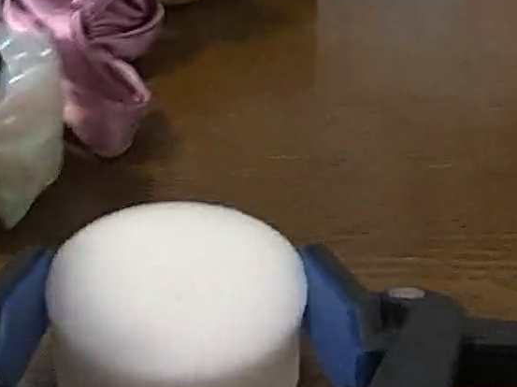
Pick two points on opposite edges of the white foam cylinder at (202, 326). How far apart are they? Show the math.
Physical span ≈ 4.4 cm
Edge pixels: (50, 326), (303, 326)
Span in pixels = 303 - 50 = 253 px
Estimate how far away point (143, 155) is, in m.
0.255
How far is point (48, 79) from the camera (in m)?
0.208
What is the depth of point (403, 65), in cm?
31.6
